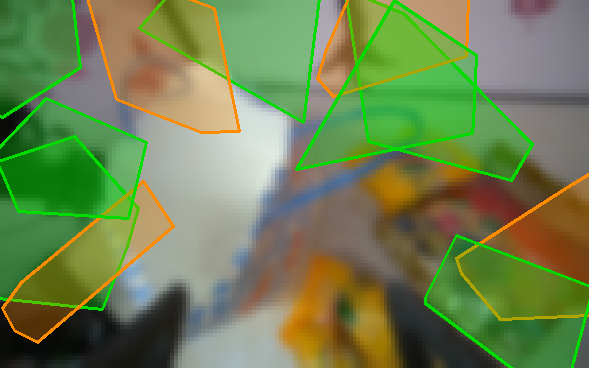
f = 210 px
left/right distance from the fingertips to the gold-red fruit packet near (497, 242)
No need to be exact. right 284 millimetres
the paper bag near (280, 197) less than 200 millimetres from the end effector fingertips yes
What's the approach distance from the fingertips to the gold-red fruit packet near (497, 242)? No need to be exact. 142 millimetres
